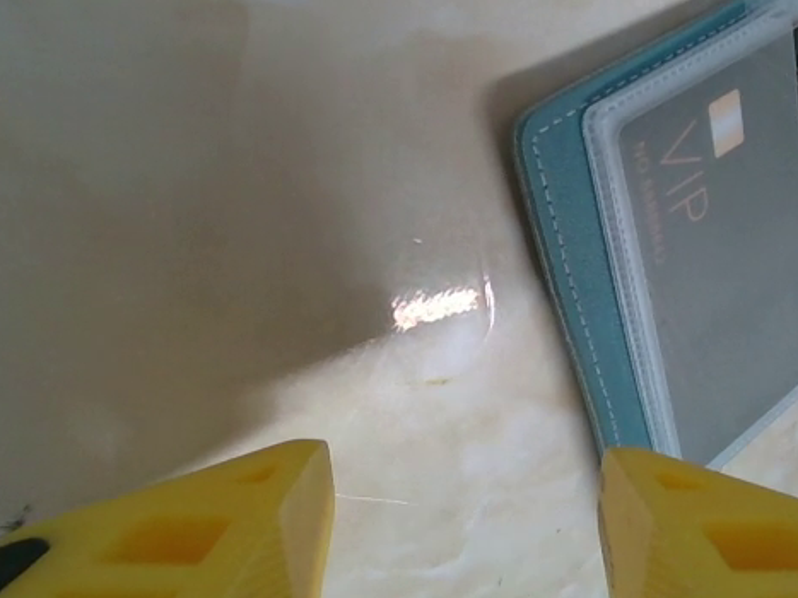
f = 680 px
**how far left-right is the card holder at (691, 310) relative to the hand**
4.4 centimetres right, more or less.

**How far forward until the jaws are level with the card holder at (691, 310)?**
Around 4.4 centimetres forward.

